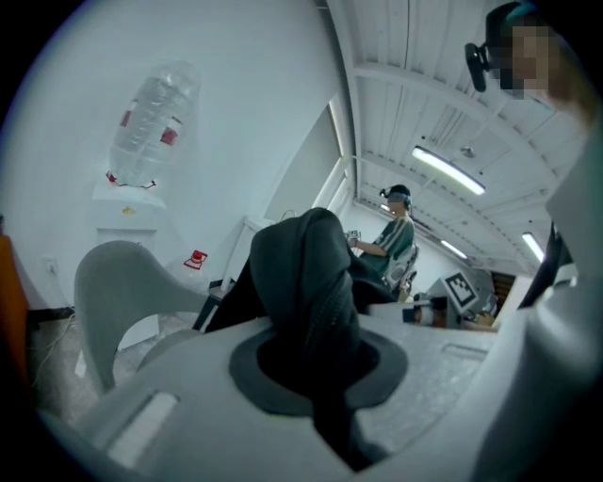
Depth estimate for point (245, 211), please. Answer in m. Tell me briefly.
About 1.3 m.

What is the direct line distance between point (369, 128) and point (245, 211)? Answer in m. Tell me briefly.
That's roughly 3.0 m.

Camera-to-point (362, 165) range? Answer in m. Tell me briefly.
It's about 3.8 m away.

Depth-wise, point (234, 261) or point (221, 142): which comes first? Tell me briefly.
Point (221, 142) is nearer the lens.

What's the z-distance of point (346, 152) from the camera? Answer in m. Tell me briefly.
Around 3.1 m.

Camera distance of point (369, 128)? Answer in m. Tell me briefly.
Looks like 2.4 m.

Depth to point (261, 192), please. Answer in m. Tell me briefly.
I'd say 1.4 m.

